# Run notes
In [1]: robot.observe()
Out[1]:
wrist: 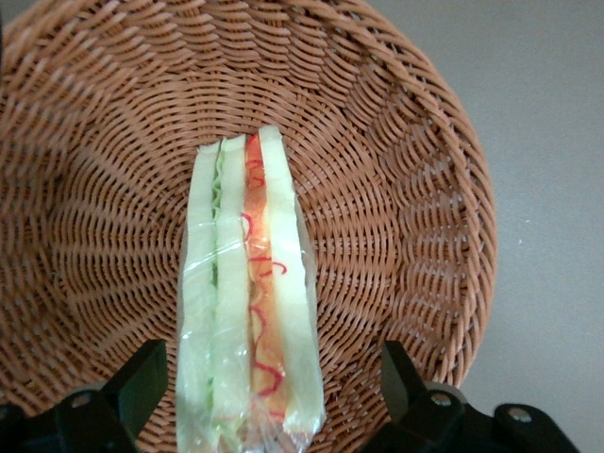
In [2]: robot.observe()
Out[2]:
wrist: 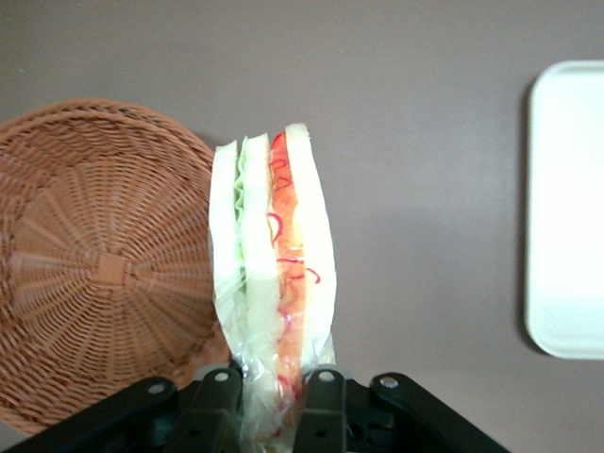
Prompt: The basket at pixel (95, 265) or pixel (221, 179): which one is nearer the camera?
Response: pixel (221, 179)

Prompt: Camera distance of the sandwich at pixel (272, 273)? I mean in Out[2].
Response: 126 mm

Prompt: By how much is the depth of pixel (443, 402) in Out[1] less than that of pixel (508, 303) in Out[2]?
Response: 234 mm

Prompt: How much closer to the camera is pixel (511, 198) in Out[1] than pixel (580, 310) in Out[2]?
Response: 95 mm

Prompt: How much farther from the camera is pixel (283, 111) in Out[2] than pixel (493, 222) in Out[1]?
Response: 167 mm

